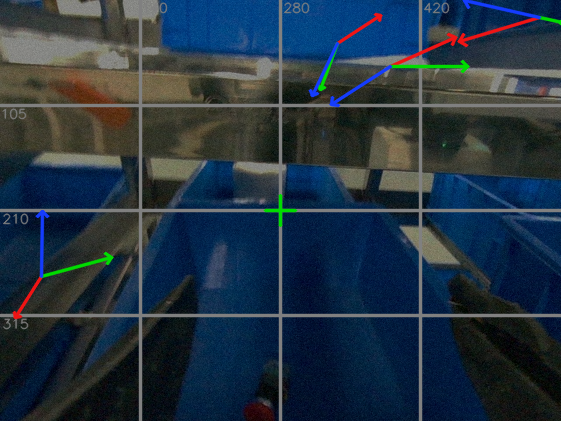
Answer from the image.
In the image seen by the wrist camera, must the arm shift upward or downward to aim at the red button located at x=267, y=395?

Down

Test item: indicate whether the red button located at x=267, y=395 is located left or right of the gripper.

Left

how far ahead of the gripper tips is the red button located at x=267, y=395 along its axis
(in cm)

Roughly 18.2 cm

